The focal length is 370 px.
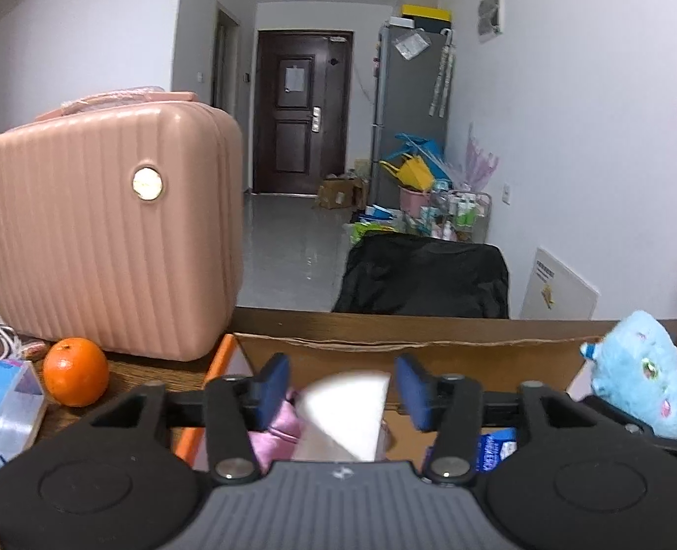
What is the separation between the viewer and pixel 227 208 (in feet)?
1.044

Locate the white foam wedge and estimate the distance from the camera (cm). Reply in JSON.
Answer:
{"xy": [347, 408], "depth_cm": 12.9}

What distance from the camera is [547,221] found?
1.228 meters

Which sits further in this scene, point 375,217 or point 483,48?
point 375,217

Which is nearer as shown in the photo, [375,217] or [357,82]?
[375,217]

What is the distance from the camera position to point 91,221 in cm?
25.1

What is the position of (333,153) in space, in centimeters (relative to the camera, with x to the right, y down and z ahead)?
(-6.9, -147.9, 434.3)

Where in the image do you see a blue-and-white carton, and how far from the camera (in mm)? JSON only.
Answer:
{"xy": [496, 448], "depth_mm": 191}

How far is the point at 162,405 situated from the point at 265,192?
15.312ft

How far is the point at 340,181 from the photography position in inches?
155.82

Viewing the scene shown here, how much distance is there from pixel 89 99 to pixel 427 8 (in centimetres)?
295.6

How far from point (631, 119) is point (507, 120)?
2.925ft

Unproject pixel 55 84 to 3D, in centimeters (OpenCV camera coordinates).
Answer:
(-220.5, -146.2, 193.1)

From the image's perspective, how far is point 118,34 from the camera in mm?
1834

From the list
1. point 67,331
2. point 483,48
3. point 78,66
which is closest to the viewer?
point 67,331

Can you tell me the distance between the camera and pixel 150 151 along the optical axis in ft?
0.765

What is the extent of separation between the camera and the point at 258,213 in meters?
3.792

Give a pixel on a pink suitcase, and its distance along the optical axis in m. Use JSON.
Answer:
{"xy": [100, 232], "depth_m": 0.255}

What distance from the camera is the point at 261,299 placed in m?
2.164

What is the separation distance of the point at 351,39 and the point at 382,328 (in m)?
4.388

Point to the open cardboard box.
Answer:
[415,341]
